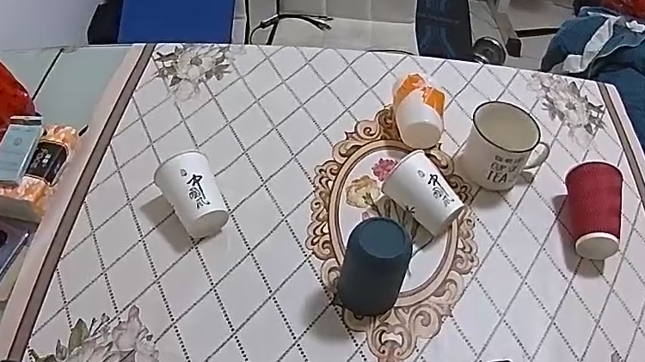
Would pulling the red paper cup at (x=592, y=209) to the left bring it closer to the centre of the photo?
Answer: yes
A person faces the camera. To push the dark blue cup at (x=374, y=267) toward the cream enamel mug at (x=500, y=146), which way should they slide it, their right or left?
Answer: left
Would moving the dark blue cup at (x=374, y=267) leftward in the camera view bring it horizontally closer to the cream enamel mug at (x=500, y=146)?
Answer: no
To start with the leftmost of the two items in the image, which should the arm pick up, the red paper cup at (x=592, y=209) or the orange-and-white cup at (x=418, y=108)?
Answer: the orange-and-white cup
